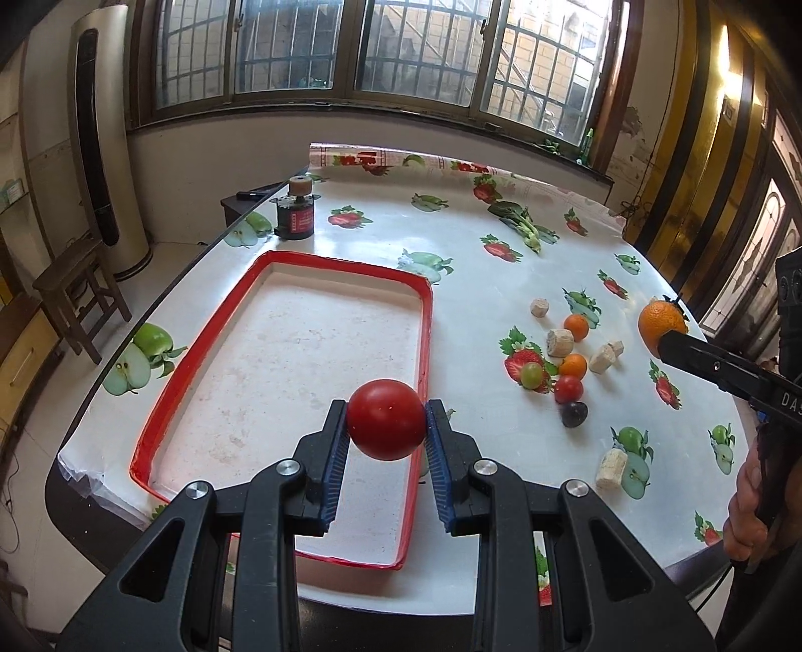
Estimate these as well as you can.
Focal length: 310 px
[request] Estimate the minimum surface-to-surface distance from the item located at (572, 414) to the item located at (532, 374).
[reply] 3 cm.
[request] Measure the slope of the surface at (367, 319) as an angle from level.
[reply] 1°.
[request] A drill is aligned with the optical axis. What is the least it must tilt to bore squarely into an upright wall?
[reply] 44°.
